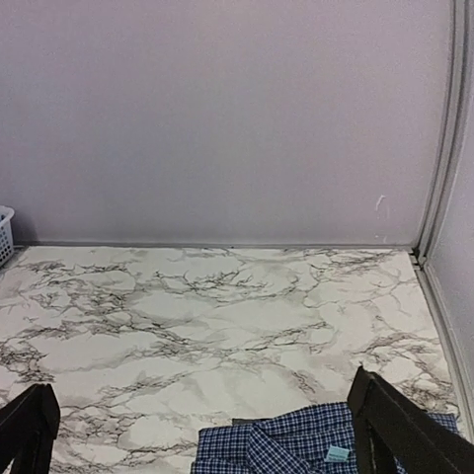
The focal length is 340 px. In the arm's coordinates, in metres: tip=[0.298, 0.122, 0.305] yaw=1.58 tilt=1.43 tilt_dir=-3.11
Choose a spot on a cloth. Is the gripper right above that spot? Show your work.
Cloth: pixel (291, 443)
Going straight down, the gripper lands: below the image
Offset right in the image ≈ 0.064 m
Offset up in the image ≈ 0.067 m
Image right, in the arm's axes = (cos(yaw), sin(yaw)) = (cos(1.58), sin(1.58)) = (-0.009, 1.000)
Image up, in the arm's axes = (-sin(yaw), cos(yaw)) = (-1.000, -0.009)
Move = offset right × image right + offset up × image up = 0.064 × (-0.009, 1.000) + 0.067 × (-1.000, -0.009) = (-0.068, 0.063) m
New position = tip + move = (0.298, 0.122) + (-0.068, 0.063) = (0.230, 0.185) m
Distance to move = √((-0.068)² + 0.063²) = 0.093 m
Lined up (within 0.02 m)? 0.093 ≥ 0.02, so no
